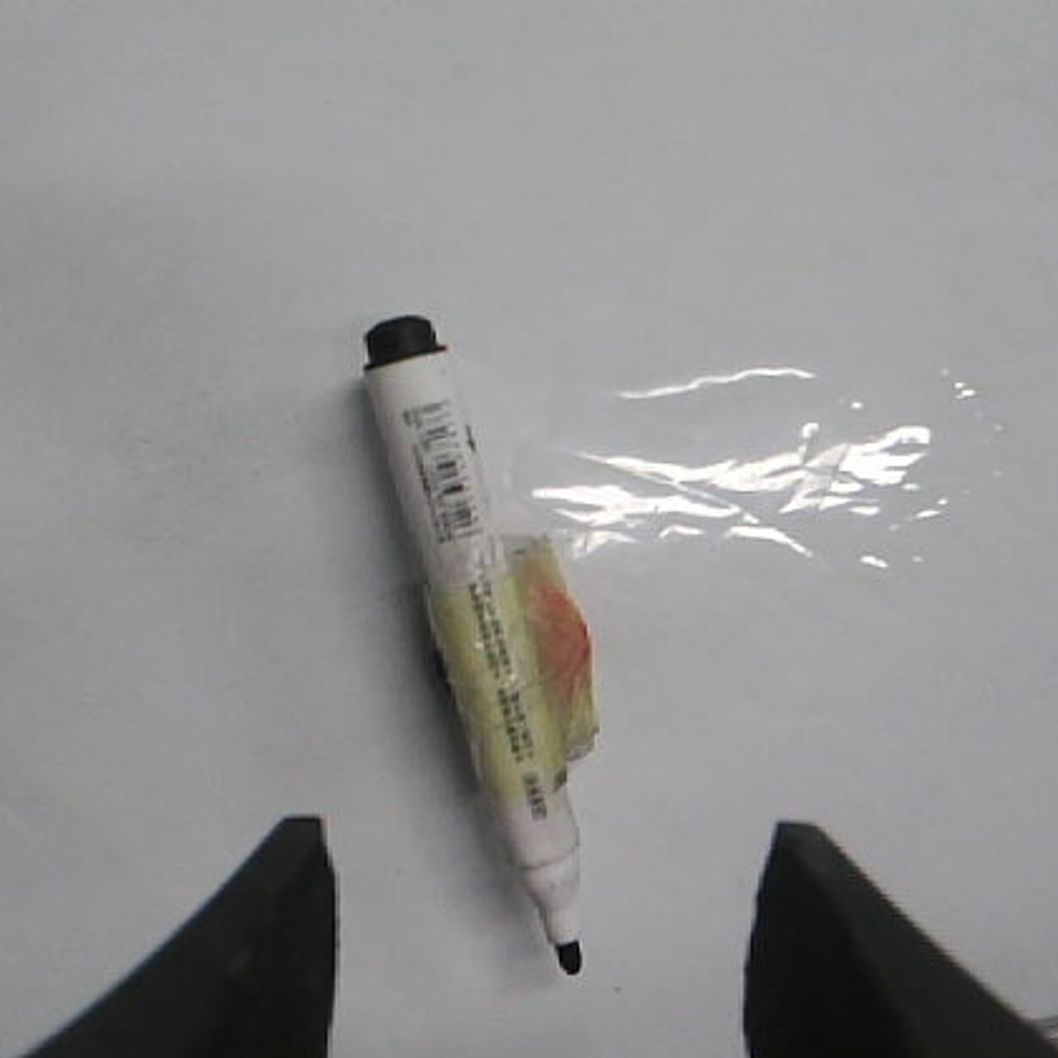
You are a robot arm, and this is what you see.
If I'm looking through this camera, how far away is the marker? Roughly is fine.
23 cm.
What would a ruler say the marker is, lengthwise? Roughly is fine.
12 cm.
